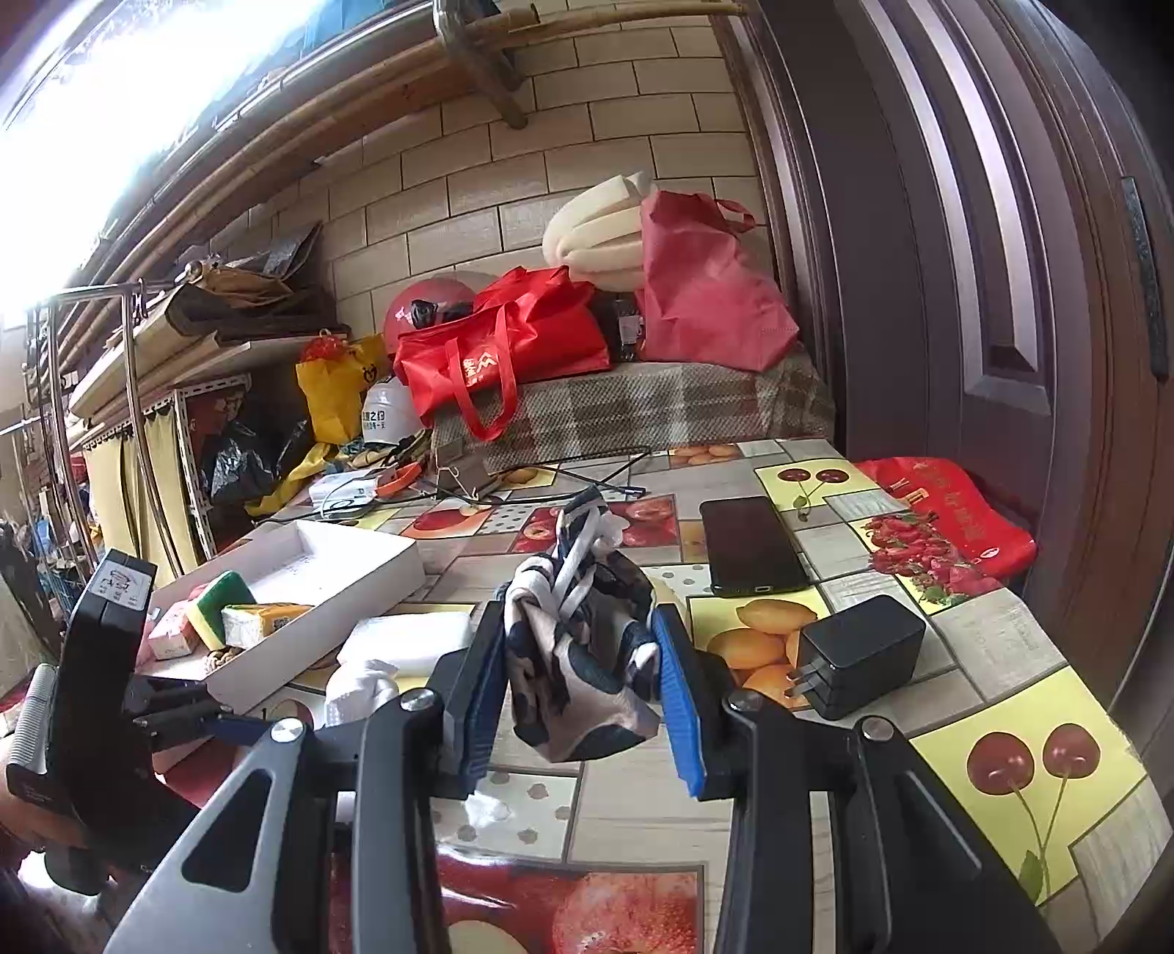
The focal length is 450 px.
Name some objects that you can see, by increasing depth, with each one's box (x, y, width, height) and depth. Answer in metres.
- black power adapter: [789, 594, 137, 126]; 0.174 m
- yellow green sponge: [186, 571, 70, 79]; 0.236 m
- black smartphone: [700, 496, 112, 100]; 0.352 m
- white cardboard box: [140, 521, 285, 251]; 0.413 m
- red plastic bag: [637, 190, 161, 182]; 0.663 m
- red tote bag: [395, 266, 215, 175]; 0.729 m
- yellow bag: [296, 335, 94, 110]; 0.924 m

